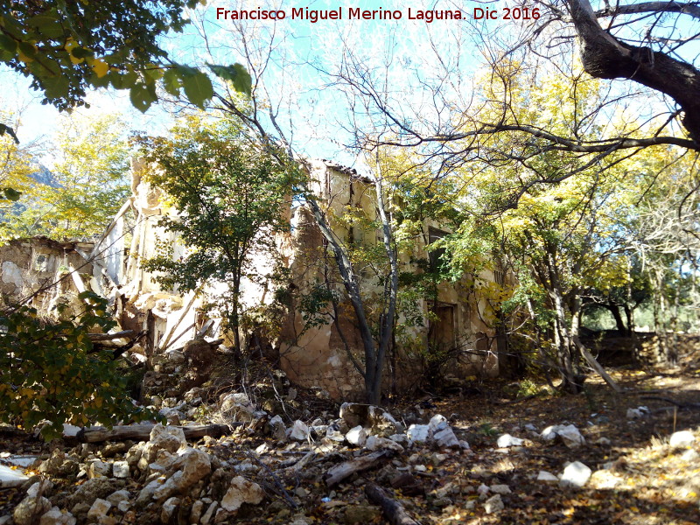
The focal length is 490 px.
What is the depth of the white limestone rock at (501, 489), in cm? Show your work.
Edge pixels: (489, 489), (510, 489)
Real size ≈ 17.3 cm
Size in the image = 510 − 489 = 21 px
Distance = focal length × real size / size in the image = 490 × 17.3 / 21 = 403.7 cm
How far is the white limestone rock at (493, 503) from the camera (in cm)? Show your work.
Edge pixels: (484, 508), (502, 501)
Real size ≈ 15.7 cm
Size in the image = √((502 − 484)² + (508 − 501)²) = 19 px
Distance = focal length × real size / size in the image = 490 × 15.7 / 19 = 404.9 cm
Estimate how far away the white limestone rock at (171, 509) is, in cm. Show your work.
Edge pixels: (173, 496), (165, 524)
Real size ≈ 23.1 cm
Size in the image = √((173 − 165)² + (524 − 496)²) = 29 px
Distance = focal length × real size / size in the image = 490 × 23.1 / 29 = 390.3 cm
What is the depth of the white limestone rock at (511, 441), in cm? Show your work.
Edge pixels: (496, 443), (523, 439)
Real size ≈ 29.4 cm
Size in the image = √((523 − 496)² + (443 − 439)²) = 27 px
Distance = focal length × real size / size in the image = 490 × 29.4 / 27 = 533.6 cm
